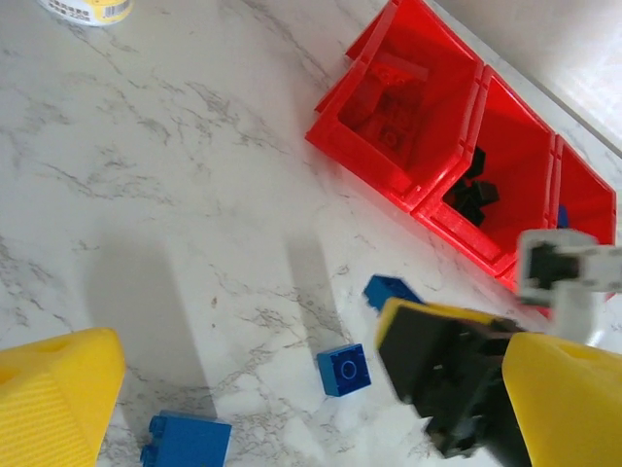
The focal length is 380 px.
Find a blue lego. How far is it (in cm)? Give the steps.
Location: (187, 440)
Edge pixels: (152, 438), (227, 451)
Size in the image = √((227 - 152)² + (451 - 438)²) = 76 px
Actual size ≈ 4.3 cm
Distance = focal length × actual size / size in the image = 380 × 4.3 / 76 = 21.5 cm
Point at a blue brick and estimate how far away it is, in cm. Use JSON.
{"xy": [381, 289], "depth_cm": 27.5}
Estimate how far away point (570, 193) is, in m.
0.466
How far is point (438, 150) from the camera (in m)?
0.348
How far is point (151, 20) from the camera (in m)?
0.308
